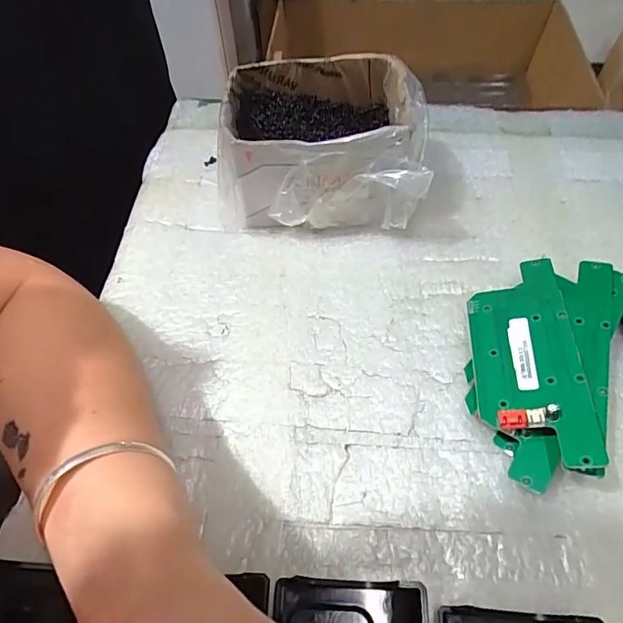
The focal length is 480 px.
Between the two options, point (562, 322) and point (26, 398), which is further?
point (562, 322)

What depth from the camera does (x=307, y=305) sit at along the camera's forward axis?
1.046ft

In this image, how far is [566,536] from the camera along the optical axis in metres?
0.240

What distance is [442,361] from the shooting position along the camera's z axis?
296 mm

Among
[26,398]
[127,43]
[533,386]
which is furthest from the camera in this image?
[127,43]

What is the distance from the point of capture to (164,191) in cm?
38.1

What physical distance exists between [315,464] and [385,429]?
0.044 metres

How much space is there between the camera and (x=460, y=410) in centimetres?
27.8

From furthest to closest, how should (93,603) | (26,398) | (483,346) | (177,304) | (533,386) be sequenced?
(177,304), (483,346), (533,386), (26,398), (93,603)

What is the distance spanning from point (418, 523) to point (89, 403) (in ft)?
0.562

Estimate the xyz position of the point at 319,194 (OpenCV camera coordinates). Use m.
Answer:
(0.006, -0.081, 0.331)

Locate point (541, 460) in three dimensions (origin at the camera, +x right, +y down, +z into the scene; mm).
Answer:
(117, 76, 242)

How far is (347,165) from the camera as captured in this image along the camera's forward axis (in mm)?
310

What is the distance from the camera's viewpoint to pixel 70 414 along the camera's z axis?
8.10 inches

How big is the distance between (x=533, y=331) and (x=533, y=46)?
4.609ft

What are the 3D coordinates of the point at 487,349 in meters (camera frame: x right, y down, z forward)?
(0.104, 0.022, 0.284)

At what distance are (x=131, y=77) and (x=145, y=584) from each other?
53.5 cm

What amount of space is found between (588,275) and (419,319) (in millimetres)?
109

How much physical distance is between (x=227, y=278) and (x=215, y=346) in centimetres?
5.4

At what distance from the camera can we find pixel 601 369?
10.31 inches

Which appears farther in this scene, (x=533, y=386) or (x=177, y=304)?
(x=177, y=304)

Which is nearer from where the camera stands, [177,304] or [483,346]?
[483,346]

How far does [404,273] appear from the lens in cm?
33.2
